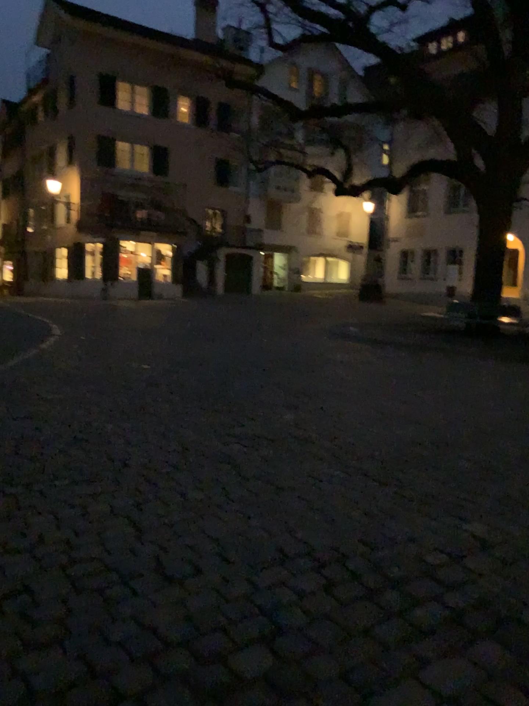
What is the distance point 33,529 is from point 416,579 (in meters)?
1.81

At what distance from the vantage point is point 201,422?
193 inches

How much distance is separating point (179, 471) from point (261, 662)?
6.16ft

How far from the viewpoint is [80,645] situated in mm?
1979

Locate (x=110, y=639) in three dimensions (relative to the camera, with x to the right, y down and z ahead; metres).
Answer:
(-0.53, 1.03, 2.01)

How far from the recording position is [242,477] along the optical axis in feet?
12.0

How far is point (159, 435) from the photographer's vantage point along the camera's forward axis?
447cm

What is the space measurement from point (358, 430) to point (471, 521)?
1.81 meters

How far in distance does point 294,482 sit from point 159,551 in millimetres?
1184

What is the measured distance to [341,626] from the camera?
217cm

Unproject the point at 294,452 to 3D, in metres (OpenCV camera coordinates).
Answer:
(0.23, 0.78, 4.23)

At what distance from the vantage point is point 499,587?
2480 millimetres

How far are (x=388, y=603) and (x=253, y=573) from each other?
22.6 inches

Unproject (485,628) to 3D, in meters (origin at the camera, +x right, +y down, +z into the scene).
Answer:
(0.84, 1.08, 2.19)

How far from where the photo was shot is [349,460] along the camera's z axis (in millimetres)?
4098

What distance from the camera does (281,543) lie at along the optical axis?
2.79m

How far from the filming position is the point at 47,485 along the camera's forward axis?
133 inches
